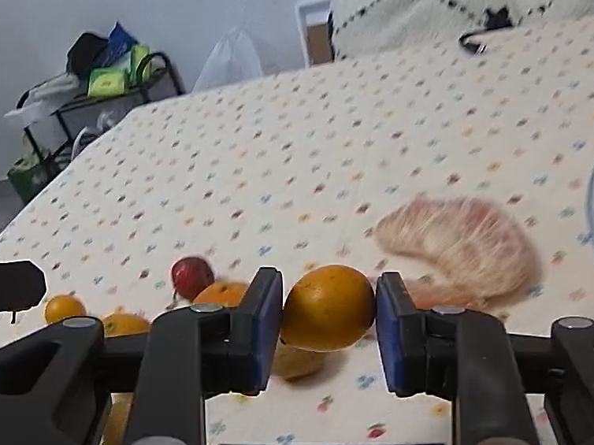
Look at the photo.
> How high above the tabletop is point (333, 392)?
0.0 cm.
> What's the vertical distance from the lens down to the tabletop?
19.1 cm.
